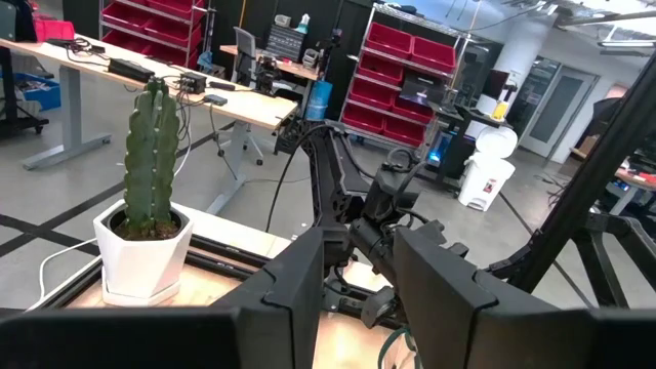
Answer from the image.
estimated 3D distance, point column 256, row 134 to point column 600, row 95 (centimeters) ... 506
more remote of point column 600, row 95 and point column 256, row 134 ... point column 600, row 95
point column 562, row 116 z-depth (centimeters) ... 511
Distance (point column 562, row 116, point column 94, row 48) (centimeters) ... 594
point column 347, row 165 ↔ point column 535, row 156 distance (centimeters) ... 575
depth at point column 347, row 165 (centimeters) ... 59
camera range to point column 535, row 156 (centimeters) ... 530
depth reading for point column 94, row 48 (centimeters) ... 213
